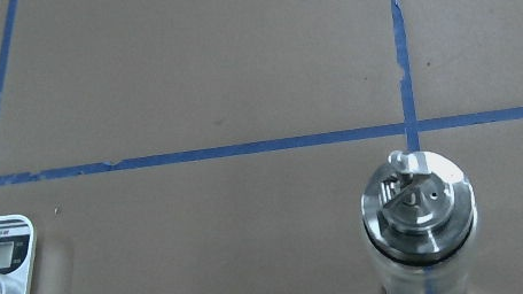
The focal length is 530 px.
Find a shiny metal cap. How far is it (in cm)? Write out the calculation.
Pixel: (418, 202)
Edge pixels: (393, 259), (444, 157)
Span in pixels = √((444 - 393)² + (259 - 157)²) = 114 px
Real span ≈ 5.3 cm
Distance from the camera = focal length × real span / span in pixels = 530 × 5.3 / 114 = 24.6 cm
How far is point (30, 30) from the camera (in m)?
0.543
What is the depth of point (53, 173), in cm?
47.9
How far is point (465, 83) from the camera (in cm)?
44.3
